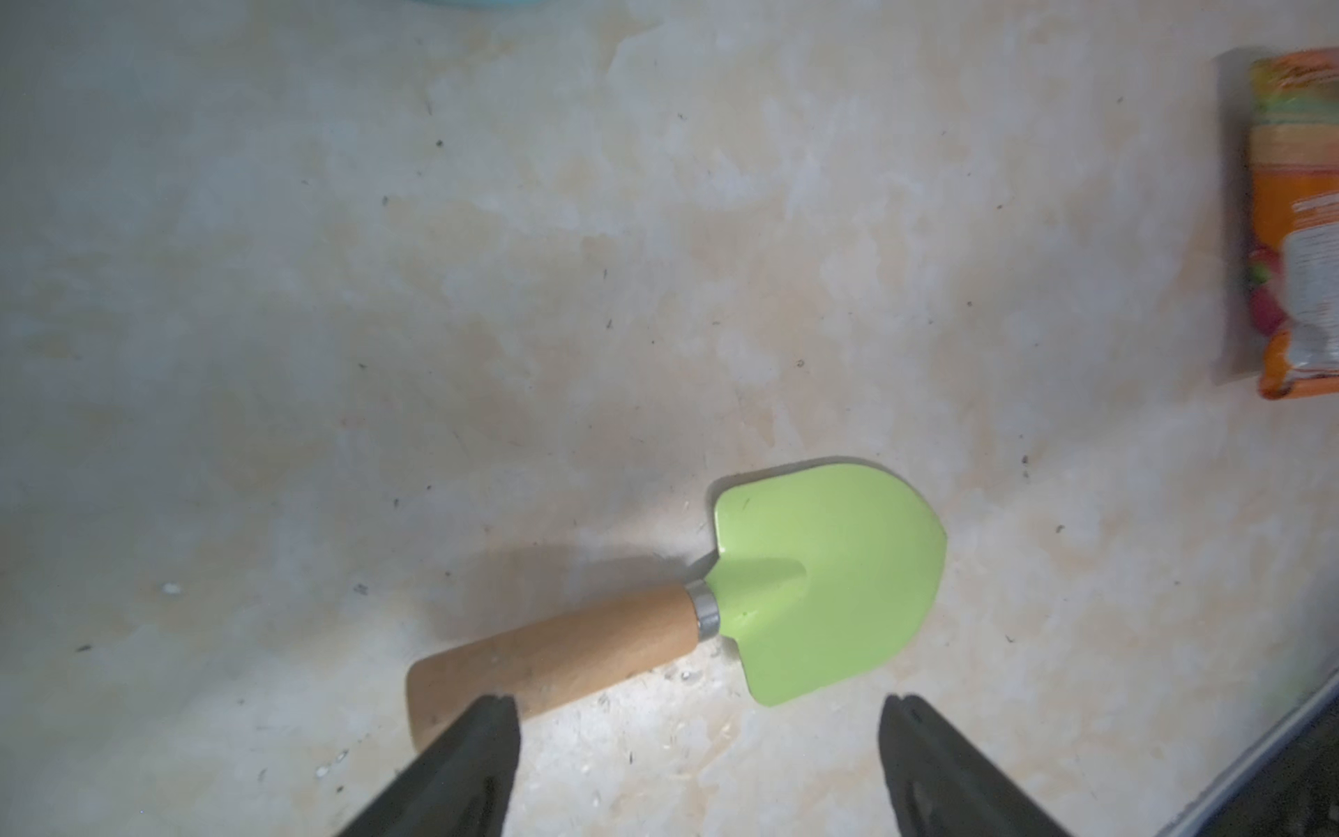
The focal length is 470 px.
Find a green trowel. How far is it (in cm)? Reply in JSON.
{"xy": [820, 585], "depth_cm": 17.8}
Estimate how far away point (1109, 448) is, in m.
0.218
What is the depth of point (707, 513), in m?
0.165
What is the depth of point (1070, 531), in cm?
21.4
